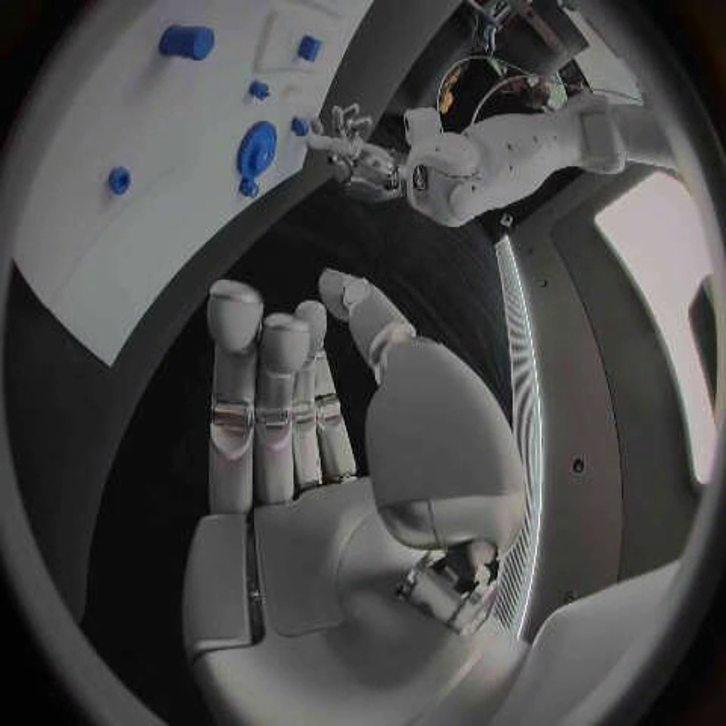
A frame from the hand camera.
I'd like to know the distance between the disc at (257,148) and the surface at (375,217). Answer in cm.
128
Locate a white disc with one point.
not in view
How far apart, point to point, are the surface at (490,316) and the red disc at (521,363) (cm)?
no red disc visible
